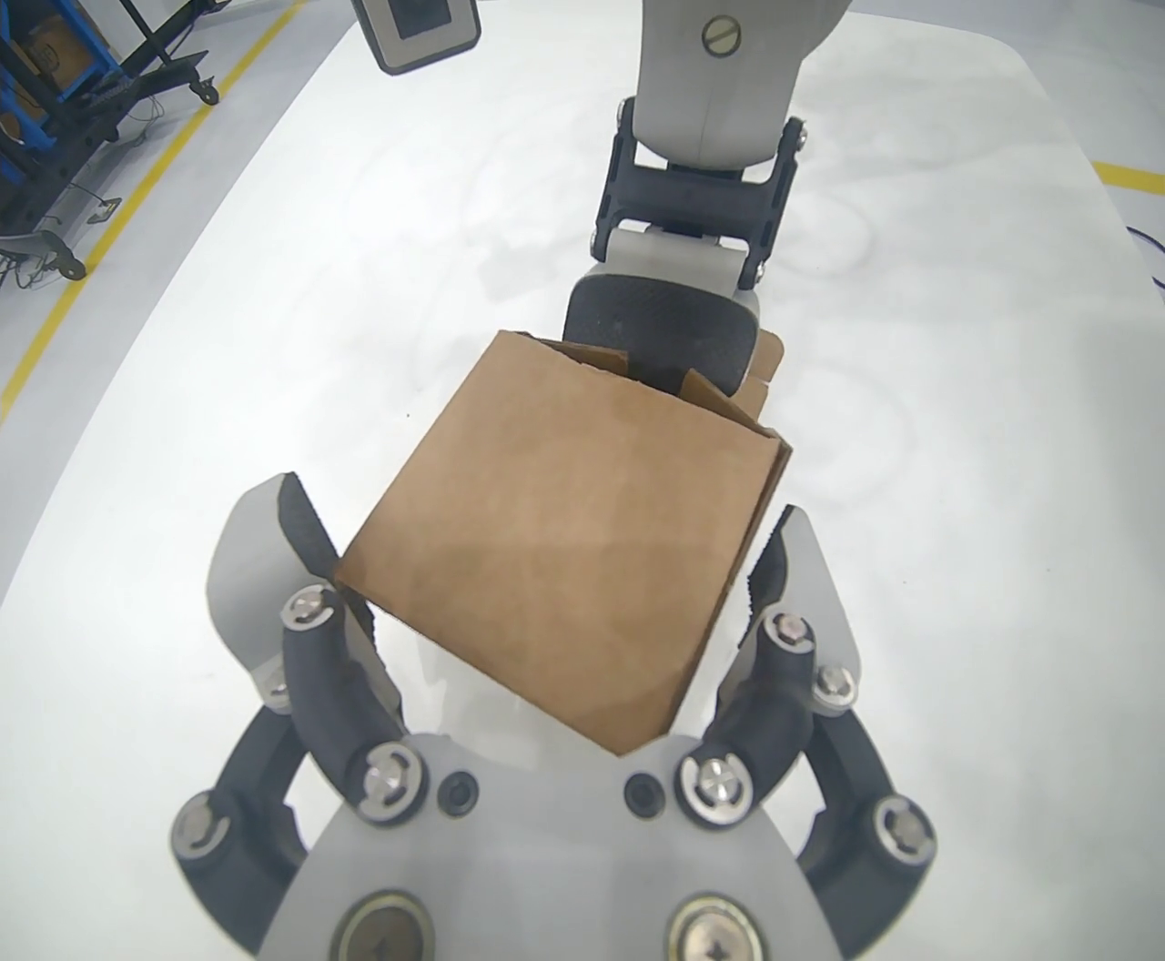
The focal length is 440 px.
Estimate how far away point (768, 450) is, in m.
0.104
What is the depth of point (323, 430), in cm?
21.1
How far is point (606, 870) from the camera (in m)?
0.051
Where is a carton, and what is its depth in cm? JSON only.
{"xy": [563, 546], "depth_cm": 9.6}
